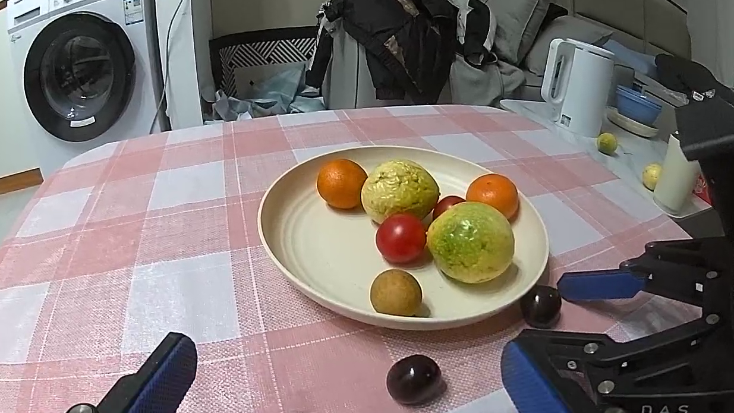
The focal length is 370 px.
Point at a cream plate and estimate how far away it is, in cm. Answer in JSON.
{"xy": [323, 248], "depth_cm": 24.8}
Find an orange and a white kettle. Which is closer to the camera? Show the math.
Orange: pixel (339, 183), depth ~ 26.9 cm
White kettle: pixel (577, 79), depth ~ 68.5 cm
Depths: 26.9 < 68.5
Closer to the camera: orange
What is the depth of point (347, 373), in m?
0.175
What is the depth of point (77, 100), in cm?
108.9
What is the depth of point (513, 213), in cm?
25.7
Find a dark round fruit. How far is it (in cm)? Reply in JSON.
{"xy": [415, 382], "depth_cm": 15.3}
